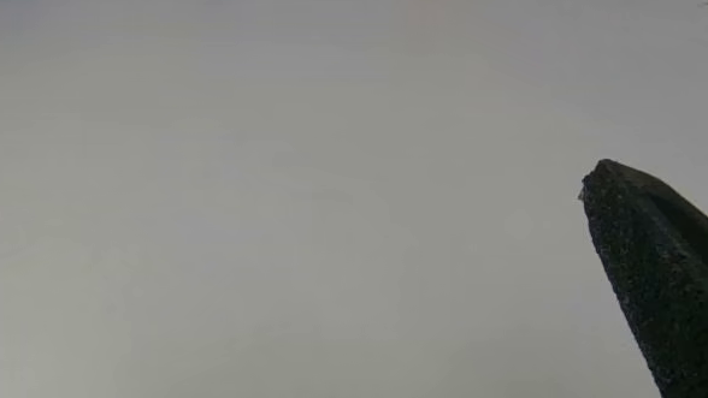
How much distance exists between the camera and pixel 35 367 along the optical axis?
24.6 centimetres

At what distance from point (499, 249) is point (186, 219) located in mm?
122

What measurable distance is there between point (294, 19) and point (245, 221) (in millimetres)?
172

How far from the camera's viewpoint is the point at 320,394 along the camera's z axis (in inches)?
9.83

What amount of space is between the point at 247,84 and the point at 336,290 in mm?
143

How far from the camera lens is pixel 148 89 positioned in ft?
1.24

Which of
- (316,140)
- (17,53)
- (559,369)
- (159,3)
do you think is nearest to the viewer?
(559,369)

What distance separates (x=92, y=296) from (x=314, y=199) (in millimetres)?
100

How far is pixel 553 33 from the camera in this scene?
44.7 centimetres

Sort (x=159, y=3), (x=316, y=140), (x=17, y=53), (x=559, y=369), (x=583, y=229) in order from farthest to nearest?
1. (x=159, y=3)
2. (x=17, y=53)
3. (x=316, y=140)
4. (x=583, y=229)
5. (x=559, y=369)

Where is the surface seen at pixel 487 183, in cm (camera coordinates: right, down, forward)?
(5.4, -0.6, 34.0)

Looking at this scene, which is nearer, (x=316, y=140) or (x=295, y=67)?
(x=316, y=140)

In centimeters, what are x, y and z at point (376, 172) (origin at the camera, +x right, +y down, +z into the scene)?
(0.8, -1.1, 34.0)

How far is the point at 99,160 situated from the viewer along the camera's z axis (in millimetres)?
332

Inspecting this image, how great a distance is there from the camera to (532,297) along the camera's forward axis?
29.1cm

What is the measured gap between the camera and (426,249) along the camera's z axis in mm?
305

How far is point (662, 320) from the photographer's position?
0.345ft

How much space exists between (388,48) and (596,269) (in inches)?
6.85

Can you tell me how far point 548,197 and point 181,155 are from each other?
0.513ft

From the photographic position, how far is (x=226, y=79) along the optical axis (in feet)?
1.28

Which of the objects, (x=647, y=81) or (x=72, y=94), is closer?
(x=72, y=94)

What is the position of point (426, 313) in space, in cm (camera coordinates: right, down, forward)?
(2.4, 4.0, 28.0)
